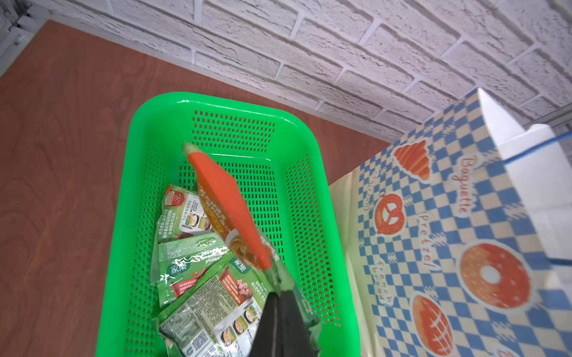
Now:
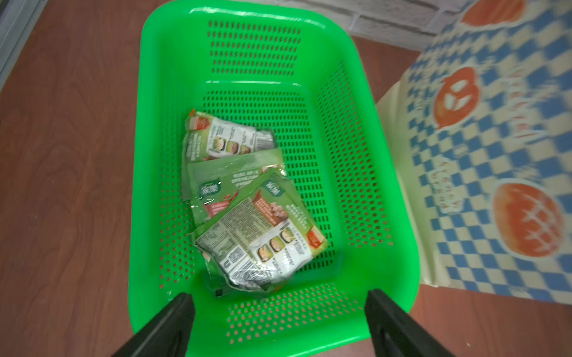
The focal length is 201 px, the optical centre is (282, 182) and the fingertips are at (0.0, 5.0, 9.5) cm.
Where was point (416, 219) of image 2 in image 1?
[361, 301]
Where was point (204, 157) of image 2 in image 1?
[176, 235]
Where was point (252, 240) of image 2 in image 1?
[217, 323]
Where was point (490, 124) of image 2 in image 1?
[410, 246]
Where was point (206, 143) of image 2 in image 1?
[179, 220]
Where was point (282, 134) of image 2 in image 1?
[252, 206]
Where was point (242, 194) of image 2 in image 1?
[210, 272]
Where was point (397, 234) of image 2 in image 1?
[344, 318]
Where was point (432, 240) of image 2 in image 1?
[373, 322]
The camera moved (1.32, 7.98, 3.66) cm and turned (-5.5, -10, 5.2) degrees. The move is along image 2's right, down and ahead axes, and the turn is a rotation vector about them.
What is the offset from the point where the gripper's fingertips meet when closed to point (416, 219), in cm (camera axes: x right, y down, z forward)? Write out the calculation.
In image 1: (361, 301)
Lens distortion: small, but non-square pixels can throw off triangulation
Estimated depth ≈ 24.6 cm
Right of the camera ≈ 16.5 cm
Down from the camera ≈ 4.2 cm
Offset = (right, down, depth) - fingertips = (16.5, 4.2, 24.6) - (0.0, 5.0, 9.5) = (16.5, -0.8, 15.1) cm
Between the fingers? no
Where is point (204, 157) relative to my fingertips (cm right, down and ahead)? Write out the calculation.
In image 1: (176, 235)
Lens distortion: small, but non-square pixels can throw off triangulation
Estimated depth ≈ 25.8 cm
Right of the camera = (x - centre x) · depth / focal length = (204 - 282) · 25.8 / 201 = -10.0 cm
Down from the camera = (y - centre y) · depth / focal length = (157 - 182) · 25.8 / 201 = -3.2 cm
Offset = (right, down, depth) - fingertips = (-10.0, -3.2, 25.8) - (0.0, 5.0, 9.5) = (-10.0, -8.2, 16.3) cm
Between the fingers? no
